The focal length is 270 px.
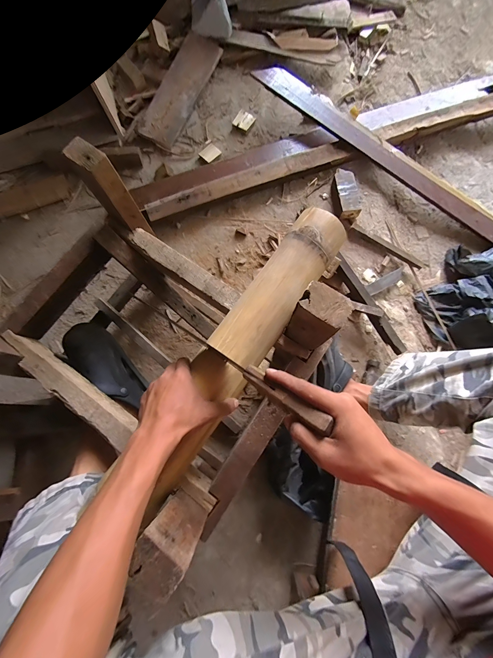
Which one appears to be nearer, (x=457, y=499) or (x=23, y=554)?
(x=457, y=499)

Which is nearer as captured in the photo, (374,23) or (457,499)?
(457,499)

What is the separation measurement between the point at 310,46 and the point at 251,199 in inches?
22.14

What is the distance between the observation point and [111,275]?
0.82 metres

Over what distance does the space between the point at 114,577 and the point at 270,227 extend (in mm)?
810

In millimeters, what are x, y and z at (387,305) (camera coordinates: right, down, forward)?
(401, -67, 775)

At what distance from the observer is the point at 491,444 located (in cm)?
39.4

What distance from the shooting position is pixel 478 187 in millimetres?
870

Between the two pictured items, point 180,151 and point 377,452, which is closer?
point 377,452

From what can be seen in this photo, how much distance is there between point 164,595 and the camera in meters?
0.26

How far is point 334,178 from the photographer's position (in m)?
0.83

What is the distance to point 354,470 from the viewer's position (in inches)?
10.02

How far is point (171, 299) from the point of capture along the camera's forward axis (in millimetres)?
575

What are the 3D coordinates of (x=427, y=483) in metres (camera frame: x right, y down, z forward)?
(0.167, 0.142, 0.253)

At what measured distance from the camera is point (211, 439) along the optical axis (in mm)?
696

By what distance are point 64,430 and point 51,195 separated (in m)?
0.73

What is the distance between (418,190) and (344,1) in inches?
30.06

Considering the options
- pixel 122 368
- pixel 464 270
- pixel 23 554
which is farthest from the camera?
pixel 464 270

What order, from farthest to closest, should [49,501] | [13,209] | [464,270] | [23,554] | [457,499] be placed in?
1. [13,209]
2. [464,270]
3. [49,501]
4. [23,554]
5. [457,499]

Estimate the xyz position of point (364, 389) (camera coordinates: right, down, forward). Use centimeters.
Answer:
(26.3, 13.4, 60.8)

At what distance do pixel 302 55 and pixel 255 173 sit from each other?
19.39 inches

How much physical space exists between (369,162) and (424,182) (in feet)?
0.56

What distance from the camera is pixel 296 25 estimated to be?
949 mm
